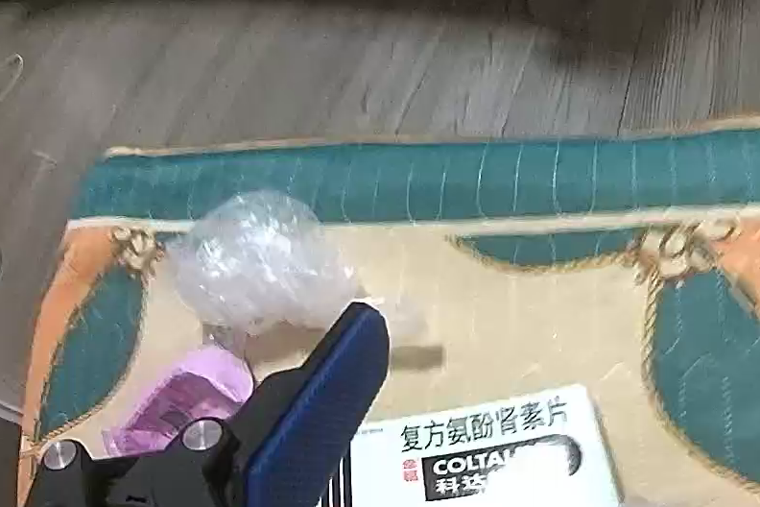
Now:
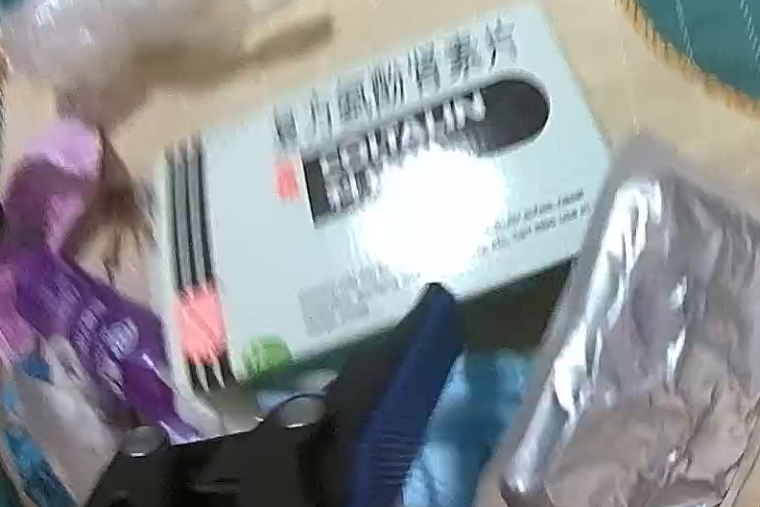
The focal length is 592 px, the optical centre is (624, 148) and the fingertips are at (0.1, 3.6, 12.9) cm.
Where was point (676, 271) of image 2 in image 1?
out of view
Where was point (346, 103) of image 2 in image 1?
[454, 432]
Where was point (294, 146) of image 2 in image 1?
[416, 451]
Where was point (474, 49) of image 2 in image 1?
[539, 413]
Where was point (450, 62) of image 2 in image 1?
[523, 419]
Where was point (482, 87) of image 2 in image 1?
[542, 438]
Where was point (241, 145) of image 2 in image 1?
[379, 441]
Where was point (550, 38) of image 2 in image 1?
[590, 411]
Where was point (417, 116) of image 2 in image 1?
[499, 449]
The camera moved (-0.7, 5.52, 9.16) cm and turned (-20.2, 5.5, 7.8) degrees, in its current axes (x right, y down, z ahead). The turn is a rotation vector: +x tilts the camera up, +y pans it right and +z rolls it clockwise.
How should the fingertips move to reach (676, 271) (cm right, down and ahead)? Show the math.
Same point in image 1: out of view, so can't triangulate
Depth by eye ≈ 12.1 cm
Right of the camera = (x - centre x) * depth / focal length = (676 - 624) * 12.1 / 592 = 1.1 cm
Down from the camera = (y - centre y) * depth / focal length = (271 - 148) * 12.1 / 592 = 2.5 cm
Offset = (right, down, depth) - fingertips = (1.1, 2.5, 12.1) - (0.1, 3.6, 12.9) = (1.0, -1.1, -0.8) cm
Would the fingertips close on that exact spot? maybe
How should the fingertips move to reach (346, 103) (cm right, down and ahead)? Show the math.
Same point in image 1: (454, 432)
Lens distortion: too large to triangulate
Depth by eye ≈ 14.2 cm
Right of the camera ≈ -7.3 cm
Down from the camera ≈ -1.2 cm
Offset = (right, down, depth) - fingertips = (-7.3, -1.2, 14.2) - (0.1, 3.6, 12.9) = (-7.4, -4.8, 1.3) cm
Would the fingertips close on that exact spot? no
